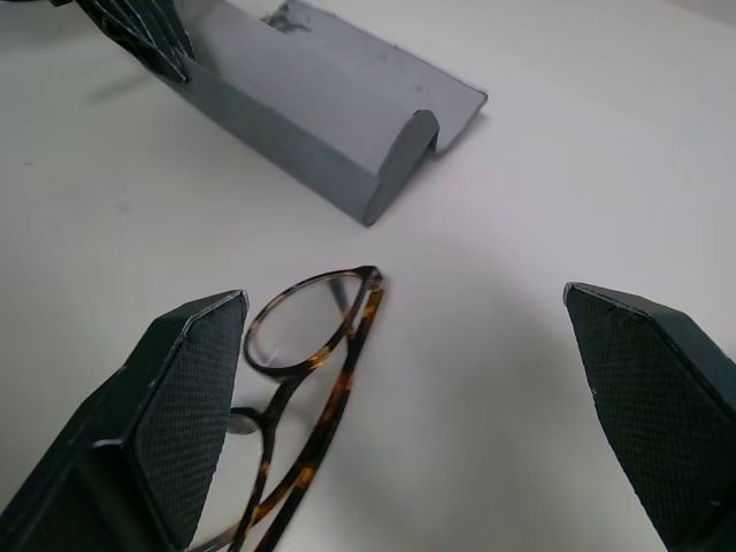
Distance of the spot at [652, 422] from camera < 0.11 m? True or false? True.
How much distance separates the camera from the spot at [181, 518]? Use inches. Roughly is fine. 3 in.
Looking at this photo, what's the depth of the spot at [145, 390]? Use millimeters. 61 mm.
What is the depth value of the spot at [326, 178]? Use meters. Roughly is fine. 0.21 m.
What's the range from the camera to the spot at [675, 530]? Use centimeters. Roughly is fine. 7 cm.
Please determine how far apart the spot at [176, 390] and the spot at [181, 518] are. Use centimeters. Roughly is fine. 2 cm.
